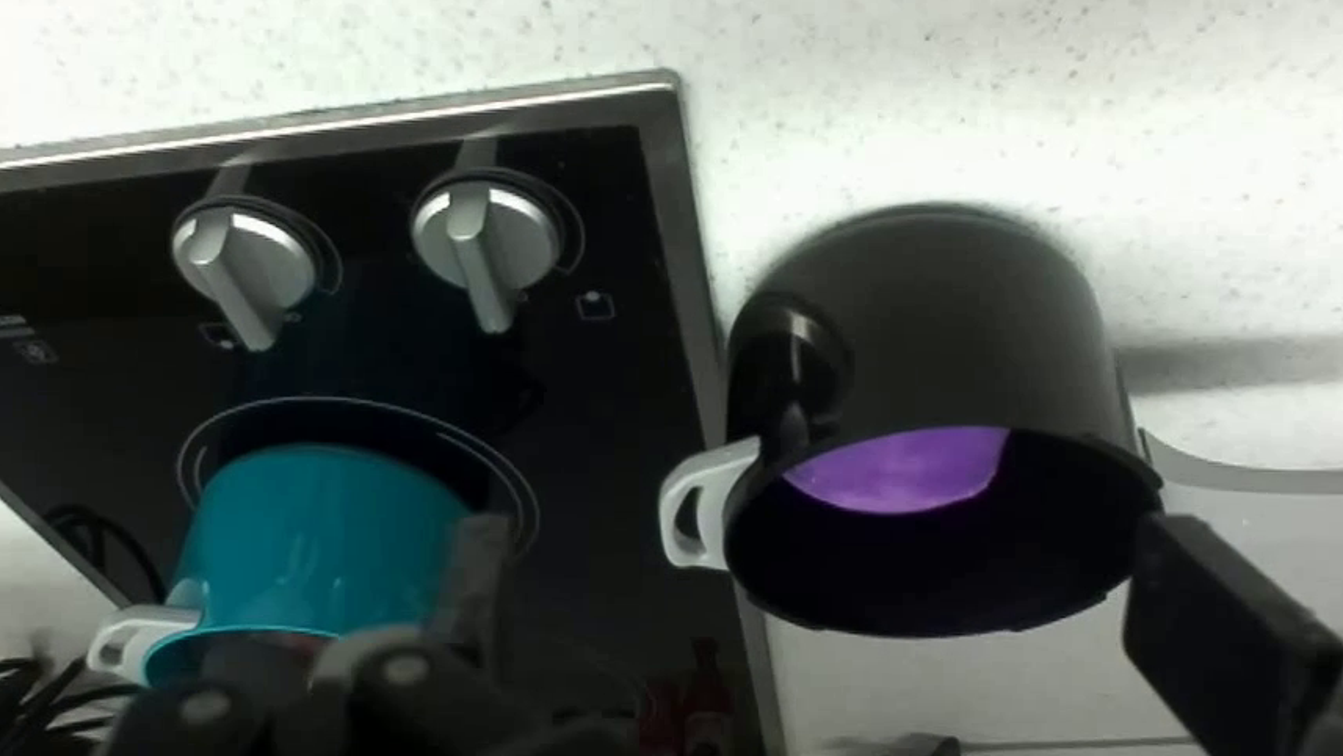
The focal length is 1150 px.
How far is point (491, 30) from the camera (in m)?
0.29
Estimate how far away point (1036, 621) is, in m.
0.33
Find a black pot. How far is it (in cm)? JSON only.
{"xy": [920, 355], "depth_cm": 27.7}
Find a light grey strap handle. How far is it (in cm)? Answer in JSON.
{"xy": [704, 477], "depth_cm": 30.5}
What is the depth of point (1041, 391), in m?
0.27
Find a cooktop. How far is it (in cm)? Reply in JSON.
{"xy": [405, 276], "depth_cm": 35.4}
